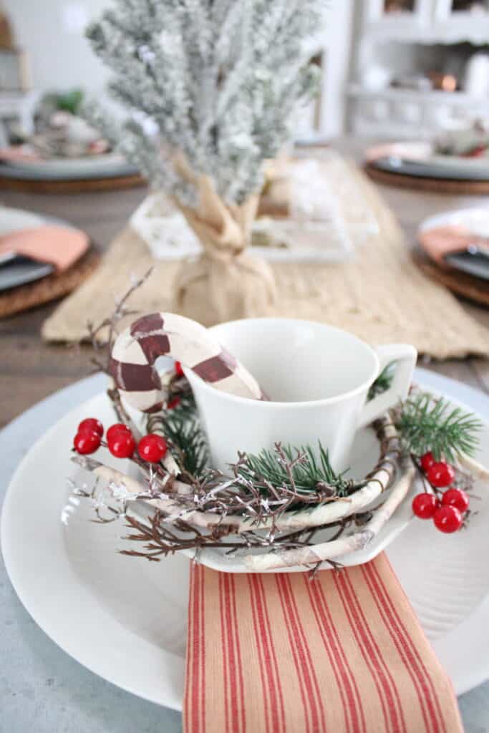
Q: Where along the depth axis is the pine sprig at (295, 470), counting from the camera in cm? Digits only.
A: 37
Q: Of the two, the teacup handle and the tied burlap bow, which one is farther back?
A: tied burlap bow
Q: How long would the teacup handle be if I held it up to a ruler in cm? Digits only.
A: 5
Q: Can I get the width of the tied burlap bow in cm? Digits only.
A: 6
Q: Is the red berry cluster at (118, 441) bigger than the tied burlap bow, or the other way around?
A: tied burlap bow
Q: Can you estimate how far the red and white striped candy cane at (181, 349) is from the red berry cluster at (118, 441) in cm? Digits only.
A: 6
